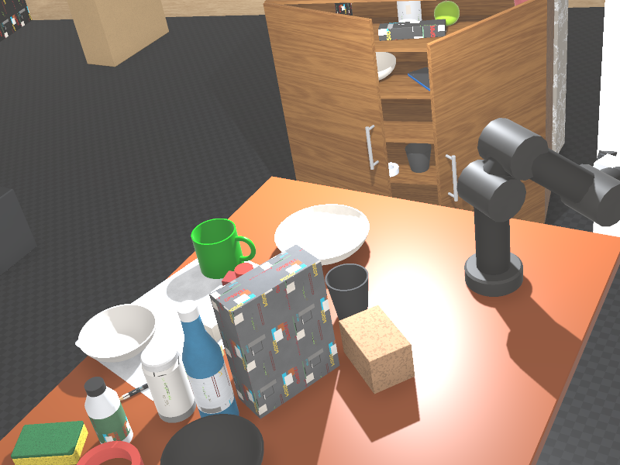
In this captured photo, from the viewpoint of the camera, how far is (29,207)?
3.359m

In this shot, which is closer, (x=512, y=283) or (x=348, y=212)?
(x=512, y=283)

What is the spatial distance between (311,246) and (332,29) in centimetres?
97.1

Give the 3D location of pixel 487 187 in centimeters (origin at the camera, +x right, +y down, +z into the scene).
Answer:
(28.7, -7.4, 134.1)

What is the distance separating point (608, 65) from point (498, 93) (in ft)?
0.967

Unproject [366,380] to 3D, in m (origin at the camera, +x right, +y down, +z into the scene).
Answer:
(0.091, 0.237, 1.323)

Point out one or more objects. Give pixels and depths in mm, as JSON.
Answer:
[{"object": "mug", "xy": [221, 252], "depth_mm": 1587}, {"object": "bottle", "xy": [204, 365], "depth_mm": 1218}]

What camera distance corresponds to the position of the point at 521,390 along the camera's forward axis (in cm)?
126.9

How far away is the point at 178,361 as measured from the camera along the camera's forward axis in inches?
50.24

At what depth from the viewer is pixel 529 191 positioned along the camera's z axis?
101.00 inches

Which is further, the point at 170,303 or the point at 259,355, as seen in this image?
the point at 170,303

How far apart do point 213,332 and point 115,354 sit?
18.3cm

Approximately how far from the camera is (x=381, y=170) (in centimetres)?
258.0

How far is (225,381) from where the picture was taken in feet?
4.134

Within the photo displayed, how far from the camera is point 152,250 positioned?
2.966 metres

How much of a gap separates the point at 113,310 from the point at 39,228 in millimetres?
1828

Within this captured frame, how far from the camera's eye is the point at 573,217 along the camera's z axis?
2.746 meters

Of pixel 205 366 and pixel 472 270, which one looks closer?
pixel 205 366
